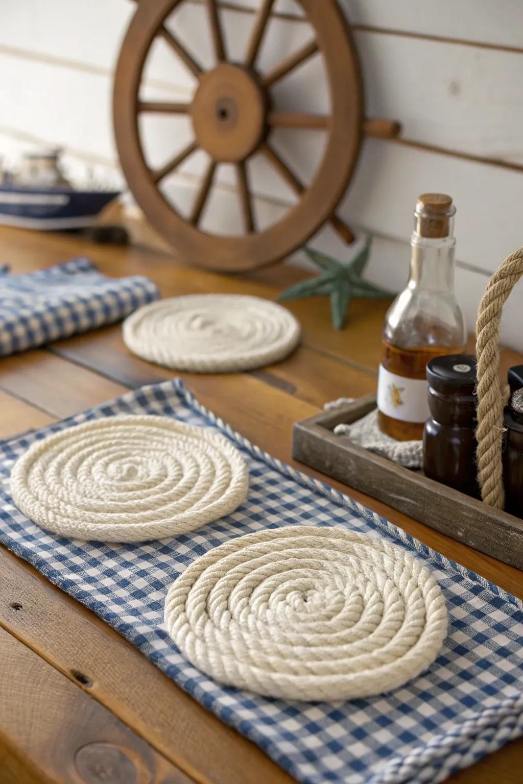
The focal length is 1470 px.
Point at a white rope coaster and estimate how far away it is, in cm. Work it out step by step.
Pixel: (308, 613)
Edges: (167, 608), (445, 620)
Apparent size = √((445 - 167)² + (620 - 608)²) = 278 px
True size ≈ 14.8 cm
Depth = focal length × true size / apparent size = 1470 × 14.8 / 278 = 78.3 cm
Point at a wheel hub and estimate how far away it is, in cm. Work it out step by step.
Pixel: (229, 113)
Edges: (227, 63), (231, 162)
Apparent size = √((231 - 227)² + (162 - 63)²) = 99 px
True size ≈ 8.5 cm
Depth = focal length × true size / apparent size = 1470 × 8.5 / 99 = 126.2 cm
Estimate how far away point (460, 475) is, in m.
0.871
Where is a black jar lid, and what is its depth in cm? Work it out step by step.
Pixel: (452, 373)
Edges: (426, 374), (475, 372)
Apparent size = √((475 - 426)² + (374 - 372)²) = 49 px
True size ≈ 2.8 cm
Depth = focal length × true size / apparent size = 1470 × 2.8 / 49 = 84.0 cm
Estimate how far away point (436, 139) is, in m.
1.171
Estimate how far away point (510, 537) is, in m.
0.837
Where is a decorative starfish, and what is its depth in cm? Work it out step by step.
Pixel: (337, 284)
Edges: (278, 295), (393, 294)
Apparent size = √((393 - 278)² + (295 - 294)²) = 115 px
True size ≈ 9.5 cm
Depth = focal length × true size / apparent size = 1470 × 9.5 / 115 = 121.4 cm
